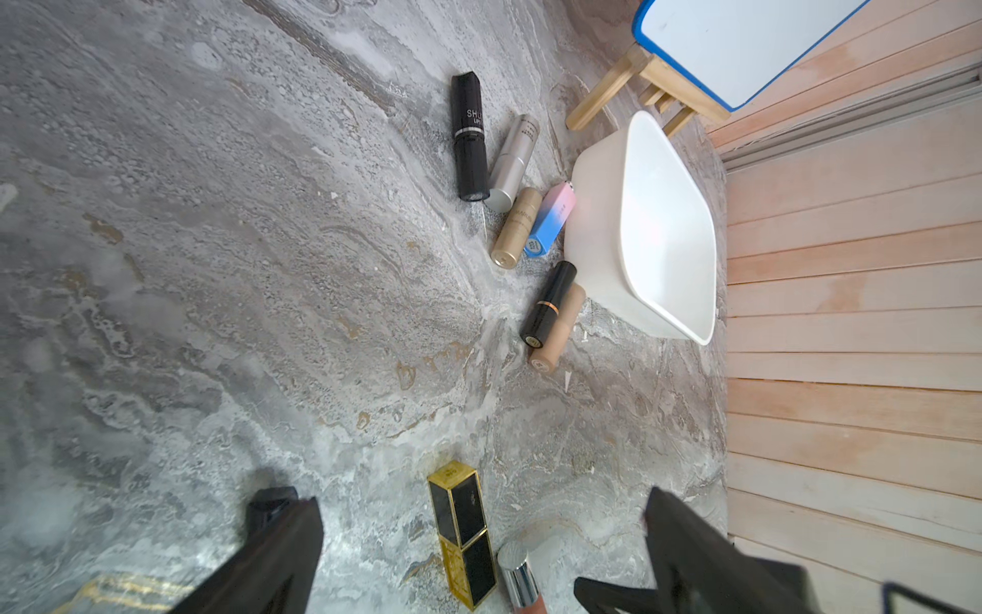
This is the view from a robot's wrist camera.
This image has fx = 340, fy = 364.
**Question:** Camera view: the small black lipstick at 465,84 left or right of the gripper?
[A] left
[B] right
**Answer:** [A] left

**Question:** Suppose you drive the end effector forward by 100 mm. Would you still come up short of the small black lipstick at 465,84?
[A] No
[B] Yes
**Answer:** [B] Yes

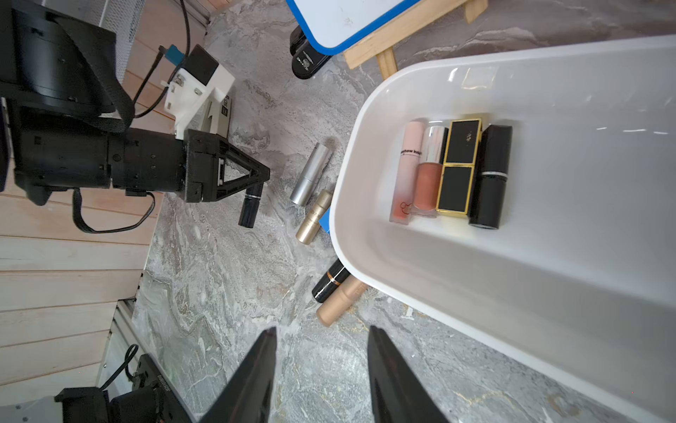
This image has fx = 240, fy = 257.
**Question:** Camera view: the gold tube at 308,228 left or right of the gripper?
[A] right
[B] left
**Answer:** [B] left

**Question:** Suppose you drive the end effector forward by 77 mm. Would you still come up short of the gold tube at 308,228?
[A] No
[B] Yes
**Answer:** [B] Yes

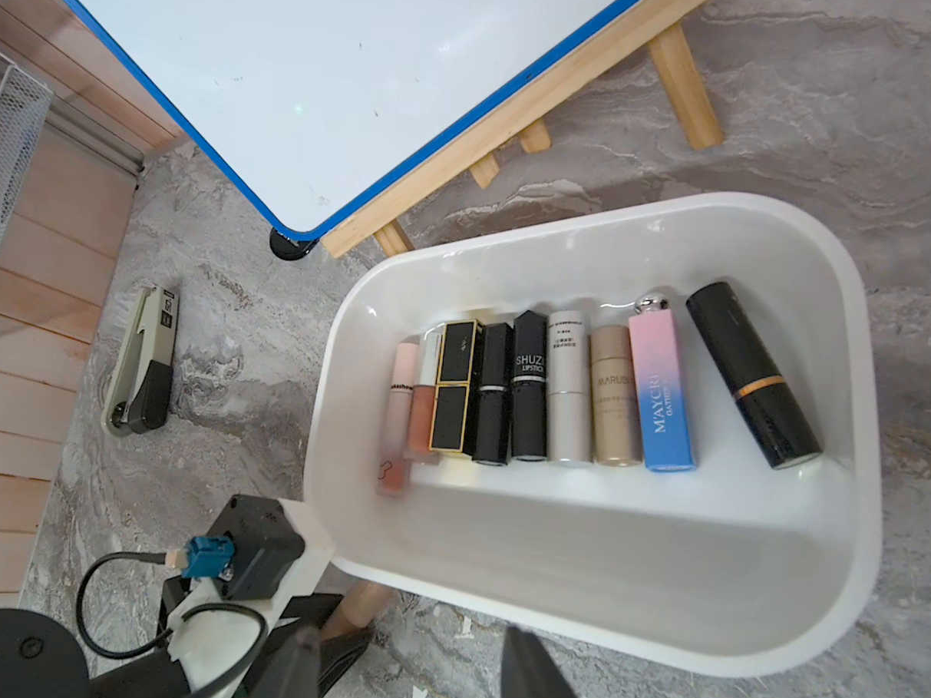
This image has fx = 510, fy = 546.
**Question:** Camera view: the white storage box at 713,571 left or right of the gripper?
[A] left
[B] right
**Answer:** [B] right

